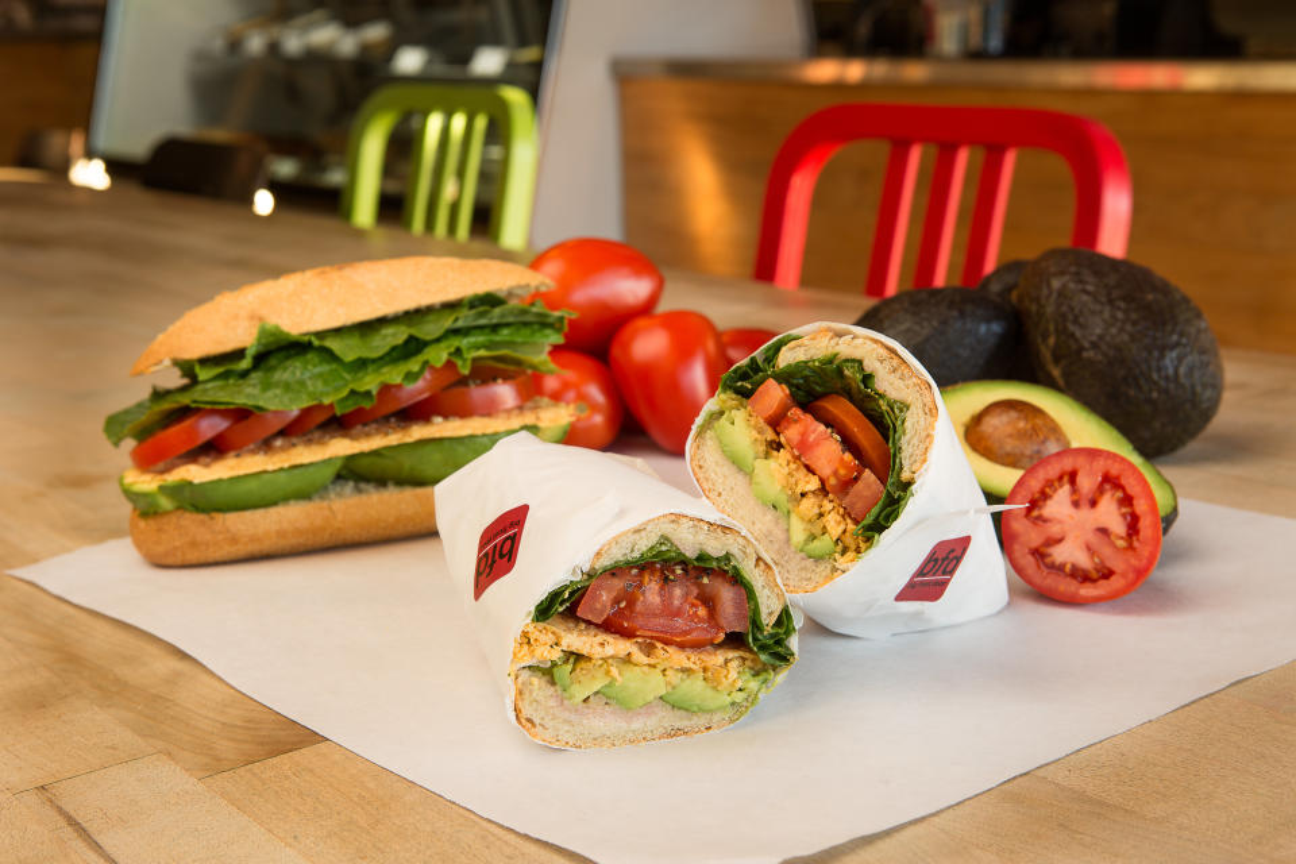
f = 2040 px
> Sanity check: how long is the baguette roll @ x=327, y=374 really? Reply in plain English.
Probably 18.6 centimeters.
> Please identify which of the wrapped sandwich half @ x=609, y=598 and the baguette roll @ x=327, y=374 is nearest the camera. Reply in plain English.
The wrapped sandwich half sits closer.
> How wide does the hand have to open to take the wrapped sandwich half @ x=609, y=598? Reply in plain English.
Somewhere near 9.2 centimeters.
